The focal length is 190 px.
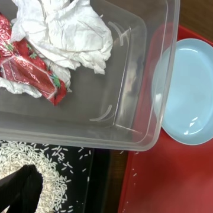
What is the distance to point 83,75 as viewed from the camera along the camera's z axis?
272 mm

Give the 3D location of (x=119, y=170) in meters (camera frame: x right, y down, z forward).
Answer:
(0.020, 0.098, 0.294)

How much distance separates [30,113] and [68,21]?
12.0 centimetres

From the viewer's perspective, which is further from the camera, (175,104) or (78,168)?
(175,104)

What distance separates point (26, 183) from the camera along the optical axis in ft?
0.291

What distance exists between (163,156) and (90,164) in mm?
124

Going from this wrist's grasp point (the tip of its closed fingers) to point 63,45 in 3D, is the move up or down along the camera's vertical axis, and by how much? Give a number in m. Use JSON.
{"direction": "up", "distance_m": 0.105}

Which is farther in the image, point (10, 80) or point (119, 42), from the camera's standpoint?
point (119, 42)

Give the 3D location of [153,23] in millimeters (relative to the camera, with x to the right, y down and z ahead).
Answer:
(59, -105, 237)

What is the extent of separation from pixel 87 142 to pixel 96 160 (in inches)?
4.38

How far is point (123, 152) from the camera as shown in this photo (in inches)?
11.65

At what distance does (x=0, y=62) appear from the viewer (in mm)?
219

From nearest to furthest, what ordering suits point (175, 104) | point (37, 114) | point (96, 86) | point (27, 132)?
1. point (27, 132)
2. point (37, 114)
3. point (96, 86)
4. point (175, 104)

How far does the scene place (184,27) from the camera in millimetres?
315

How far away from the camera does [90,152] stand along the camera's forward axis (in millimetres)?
277

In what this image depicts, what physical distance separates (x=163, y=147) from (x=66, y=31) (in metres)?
0.229

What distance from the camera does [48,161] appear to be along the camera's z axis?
0.259m

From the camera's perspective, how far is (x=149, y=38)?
0.288m

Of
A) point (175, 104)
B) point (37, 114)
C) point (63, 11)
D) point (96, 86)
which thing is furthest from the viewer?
point (175, 104)

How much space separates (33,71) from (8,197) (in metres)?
0.169

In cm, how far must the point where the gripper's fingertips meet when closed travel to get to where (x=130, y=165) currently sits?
21.2

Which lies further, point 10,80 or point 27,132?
point 10,80

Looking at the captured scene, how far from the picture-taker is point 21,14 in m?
0.214

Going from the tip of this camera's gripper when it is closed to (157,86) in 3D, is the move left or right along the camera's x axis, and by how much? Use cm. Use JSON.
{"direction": "right", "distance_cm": 4.2}

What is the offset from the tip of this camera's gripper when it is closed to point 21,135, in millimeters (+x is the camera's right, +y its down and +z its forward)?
(-78, -11, 63)

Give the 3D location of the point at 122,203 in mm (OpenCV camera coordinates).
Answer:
(24, 150, 293)

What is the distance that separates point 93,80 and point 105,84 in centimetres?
1.9
